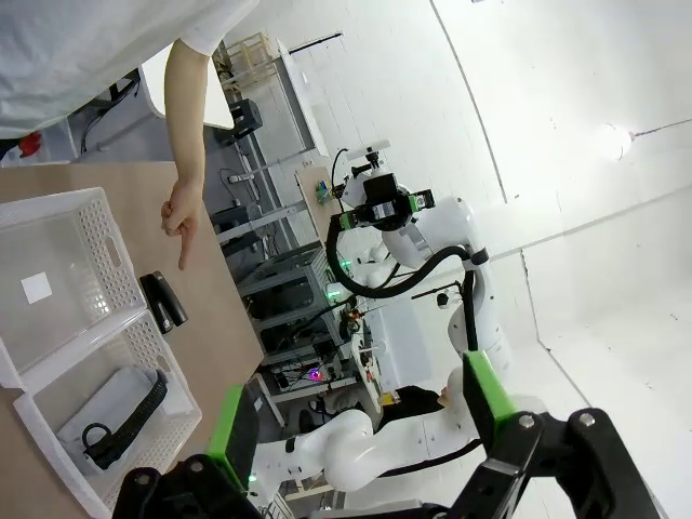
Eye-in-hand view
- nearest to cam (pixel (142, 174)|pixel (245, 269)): Pixel (142, 174)
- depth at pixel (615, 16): 10 feet
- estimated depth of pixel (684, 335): 10 feet
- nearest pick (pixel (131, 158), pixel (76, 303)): Pixel (76, 303)
